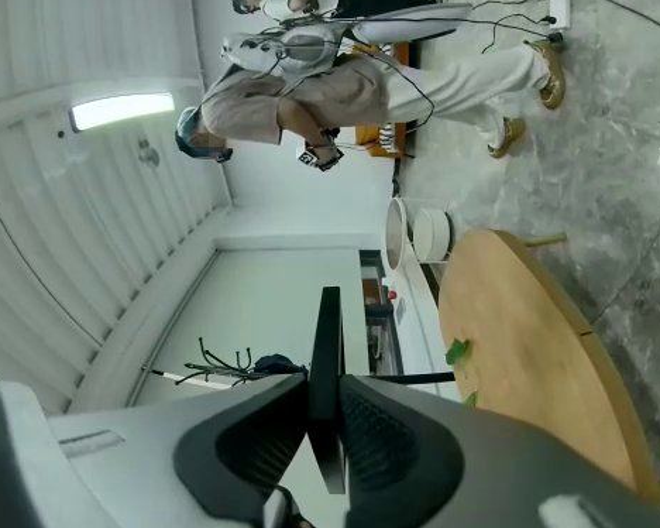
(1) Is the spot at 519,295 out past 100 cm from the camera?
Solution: No.
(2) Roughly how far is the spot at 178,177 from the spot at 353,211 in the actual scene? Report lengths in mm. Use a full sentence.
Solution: distance from the spot at 178,177 to the spot at 353,211 is roughly 2513 mm
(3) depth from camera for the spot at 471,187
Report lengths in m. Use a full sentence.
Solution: The spot at 471,187 lies at roughly 1.312 m from the camera.
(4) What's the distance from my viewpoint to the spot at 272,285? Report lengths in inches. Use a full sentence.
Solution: Along the camera's viewing axis, the spot at 272,285 is 90.5 in out.
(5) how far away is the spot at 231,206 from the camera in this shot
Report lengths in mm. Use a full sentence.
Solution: Looking through the camera, the spot at 231,206 is about 3544 mm away.
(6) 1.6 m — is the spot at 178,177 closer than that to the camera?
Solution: No.
